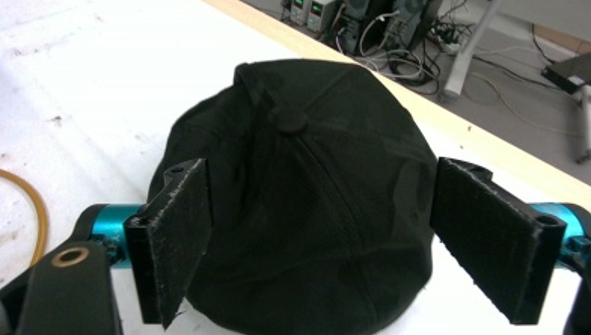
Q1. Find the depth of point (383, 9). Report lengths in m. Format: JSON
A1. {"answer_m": 1.508}

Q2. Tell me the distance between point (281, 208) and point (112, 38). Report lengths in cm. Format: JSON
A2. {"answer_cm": 33.6}

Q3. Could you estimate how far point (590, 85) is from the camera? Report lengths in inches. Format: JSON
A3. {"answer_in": 60.8}

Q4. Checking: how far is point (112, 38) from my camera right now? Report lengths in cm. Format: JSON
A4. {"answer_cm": 36.0}

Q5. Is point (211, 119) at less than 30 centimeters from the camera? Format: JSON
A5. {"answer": true}

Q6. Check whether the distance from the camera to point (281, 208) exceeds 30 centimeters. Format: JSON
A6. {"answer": false}

